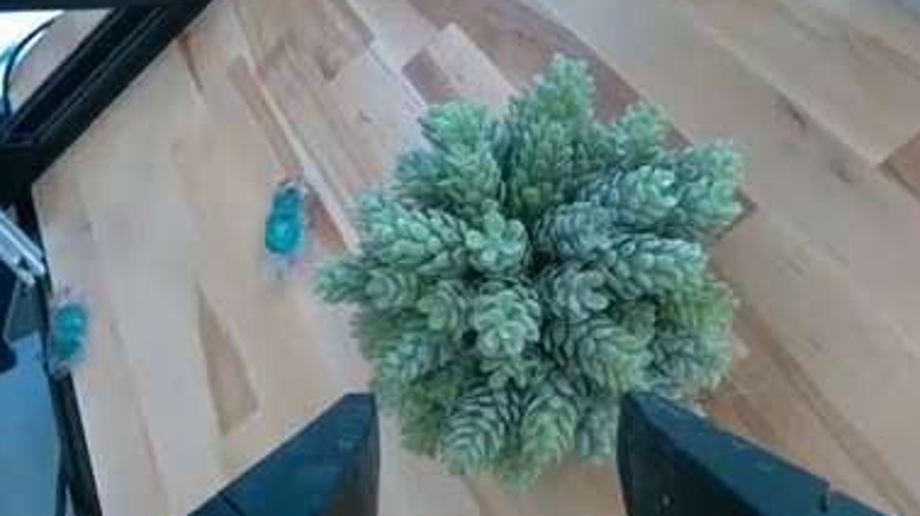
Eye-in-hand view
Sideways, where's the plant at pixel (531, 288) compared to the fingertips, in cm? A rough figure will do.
2 centimeters right
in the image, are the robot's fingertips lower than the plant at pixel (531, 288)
Yes
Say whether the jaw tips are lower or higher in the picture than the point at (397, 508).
Higher
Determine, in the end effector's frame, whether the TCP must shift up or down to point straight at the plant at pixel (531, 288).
Down
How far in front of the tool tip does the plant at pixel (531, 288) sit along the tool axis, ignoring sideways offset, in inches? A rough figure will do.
About 6 inches
